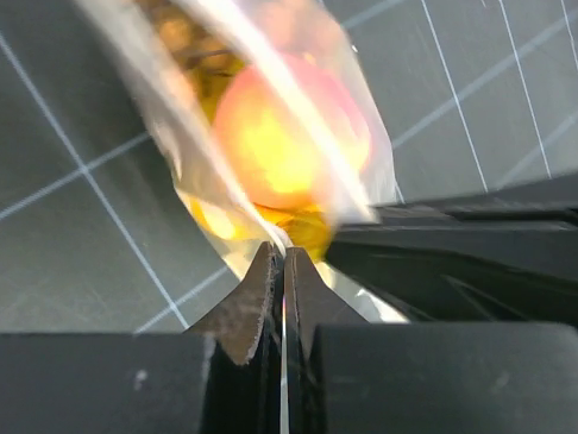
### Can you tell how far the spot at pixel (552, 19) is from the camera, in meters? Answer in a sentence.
The spot at pixel (552, 19) is at a depth of 0.500 m.

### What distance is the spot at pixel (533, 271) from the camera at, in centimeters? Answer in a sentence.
Along the camera's viewing axis, the spot at pixel (533, 271) is 9.7 cm out.

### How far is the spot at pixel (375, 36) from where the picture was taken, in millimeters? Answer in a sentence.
In camera coordinates, the spot at pixel (375, 36) has a depth of 381 mm.

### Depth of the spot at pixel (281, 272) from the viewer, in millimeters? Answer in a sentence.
The range from the camera to the spot at pixel (281, 272) is 112 mm.

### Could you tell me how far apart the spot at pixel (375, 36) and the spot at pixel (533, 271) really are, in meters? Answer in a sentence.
From the spot at pixel (375, 36) to the spot at pixel (533, 271) it is 0.327 m.

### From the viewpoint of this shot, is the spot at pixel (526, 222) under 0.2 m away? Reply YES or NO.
YES

